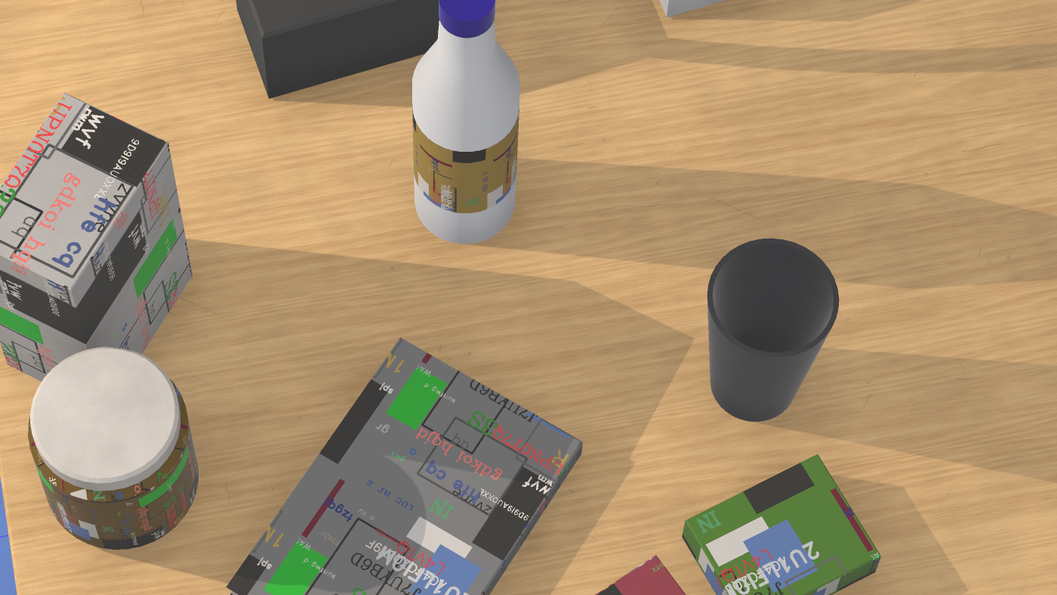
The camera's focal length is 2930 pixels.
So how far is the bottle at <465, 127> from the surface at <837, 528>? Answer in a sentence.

Taking depth into account, the bottle at <465, 127> and the surface at <837, 528> are 0.30m apart.

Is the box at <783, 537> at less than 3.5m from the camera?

Yep.

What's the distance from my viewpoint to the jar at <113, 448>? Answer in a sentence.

In this image, the depth of the jar at <113, 448> is roughly 1.57m.

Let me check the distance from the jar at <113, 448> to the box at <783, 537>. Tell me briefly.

Straight-line distance, the jar at <113, 448> to the box at <783, 537>: 0.37m.

